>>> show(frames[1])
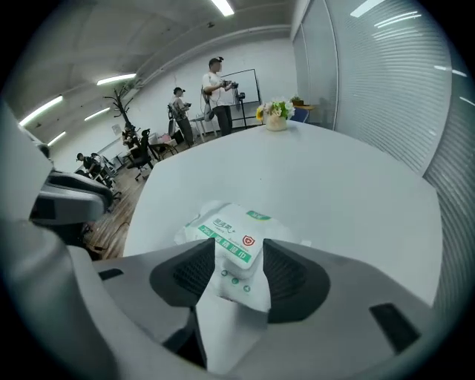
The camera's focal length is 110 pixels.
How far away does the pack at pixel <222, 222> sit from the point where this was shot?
Approximately 0.19 m.
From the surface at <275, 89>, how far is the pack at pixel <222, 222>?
Approximately 3.87 m.
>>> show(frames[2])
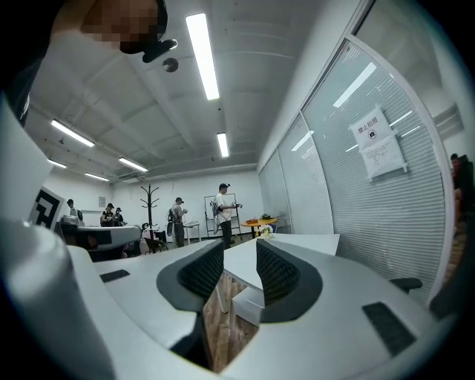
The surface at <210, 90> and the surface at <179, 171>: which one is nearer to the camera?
The surface at <210, 90>.
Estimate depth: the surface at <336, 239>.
Approximately 0.87 m.
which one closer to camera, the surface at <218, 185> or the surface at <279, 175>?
The surface at <279, 175>.
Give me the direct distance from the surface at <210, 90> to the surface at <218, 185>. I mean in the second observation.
Approximately 3.82 m.
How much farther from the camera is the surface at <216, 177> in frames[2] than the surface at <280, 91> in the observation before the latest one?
2.40 m.
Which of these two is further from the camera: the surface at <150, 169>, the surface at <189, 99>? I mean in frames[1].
The surface at <189, 99>.
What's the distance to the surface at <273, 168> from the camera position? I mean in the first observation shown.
Approximately 0.33 m.
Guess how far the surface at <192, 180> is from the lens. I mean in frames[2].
Approximately 4.91 m.
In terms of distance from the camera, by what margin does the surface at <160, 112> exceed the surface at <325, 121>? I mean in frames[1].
Approximately 2.46 m.
